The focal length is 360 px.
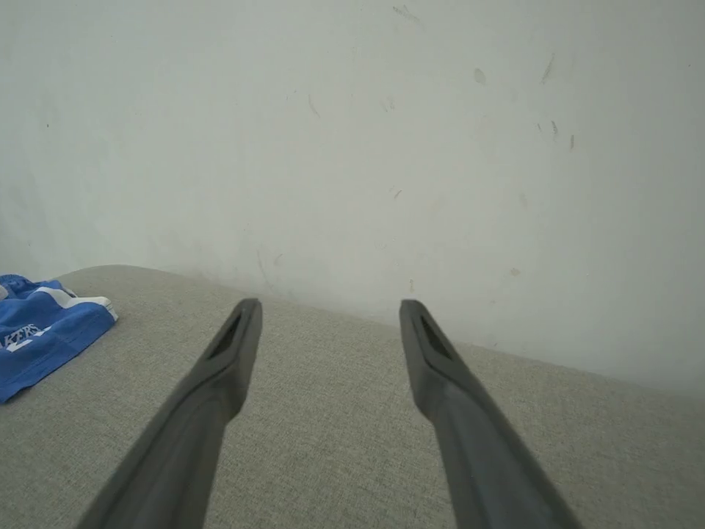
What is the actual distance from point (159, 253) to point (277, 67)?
1.566 feet

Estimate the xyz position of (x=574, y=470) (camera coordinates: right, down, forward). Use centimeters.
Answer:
(14.8, 13.7, 24.5)

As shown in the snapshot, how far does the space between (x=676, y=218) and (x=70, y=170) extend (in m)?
0.992

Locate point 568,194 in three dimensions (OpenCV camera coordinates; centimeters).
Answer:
(22.1, -7.2, 38.2)

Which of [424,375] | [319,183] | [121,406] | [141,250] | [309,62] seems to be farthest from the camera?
[141,250]

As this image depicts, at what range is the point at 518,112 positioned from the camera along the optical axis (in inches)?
14.41

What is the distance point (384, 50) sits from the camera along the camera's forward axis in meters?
0.388

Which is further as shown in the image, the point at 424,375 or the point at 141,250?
the point at 141,250

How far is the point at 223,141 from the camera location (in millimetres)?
533

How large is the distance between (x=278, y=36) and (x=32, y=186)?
78.8 cm

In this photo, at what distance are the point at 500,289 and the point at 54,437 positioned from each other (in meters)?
0.462

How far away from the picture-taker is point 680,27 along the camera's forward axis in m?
0.291

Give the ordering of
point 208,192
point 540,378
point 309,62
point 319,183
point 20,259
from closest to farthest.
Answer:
point 540,378 < point 309,62 < point 319,183 < point 208,192 < point 20,259

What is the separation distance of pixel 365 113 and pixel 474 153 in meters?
0.134

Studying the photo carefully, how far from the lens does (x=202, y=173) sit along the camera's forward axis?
0.582 metres

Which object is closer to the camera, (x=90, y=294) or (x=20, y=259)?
(x=90, y=294)

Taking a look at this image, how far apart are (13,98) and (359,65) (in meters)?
0.777

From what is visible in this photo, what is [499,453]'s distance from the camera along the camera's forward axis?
0.064 m

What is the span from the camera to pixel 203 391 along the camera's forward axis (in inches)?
2.93

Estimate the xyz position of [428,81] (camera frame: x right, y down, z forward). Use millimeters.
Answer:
(80, -194, 385)

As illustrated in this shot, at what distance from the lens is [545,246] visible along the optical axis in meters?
0.415

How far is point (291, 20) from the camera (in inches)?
16.24

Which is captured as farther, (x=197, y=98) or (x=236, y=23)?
(x=197, y=98)
